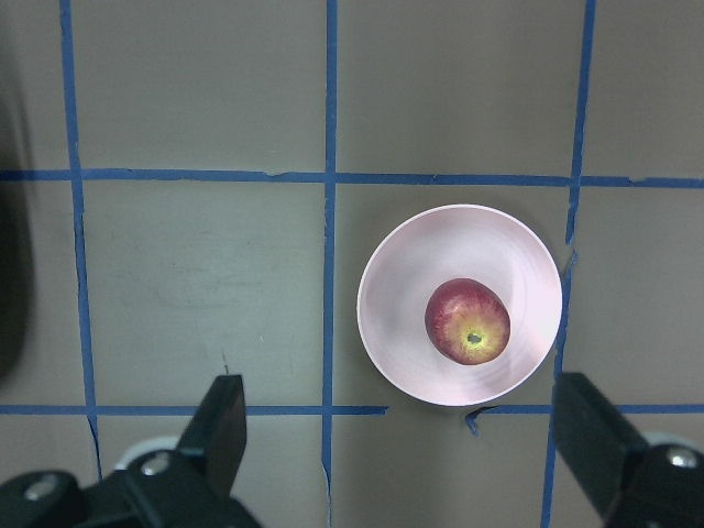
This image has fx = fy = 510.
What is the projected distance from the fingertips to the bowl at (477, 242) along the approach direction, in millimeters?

Around 345mm forward.

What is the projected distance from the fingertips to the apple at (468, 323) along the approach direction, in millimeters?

Around 273mm forward.

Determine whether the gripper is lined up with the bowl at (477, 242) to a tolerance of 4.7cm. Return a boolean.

false

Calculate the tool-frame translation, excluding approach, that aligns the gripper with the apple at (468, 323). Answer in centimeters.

Shift 7.4cm to the right and 7.1cm down.

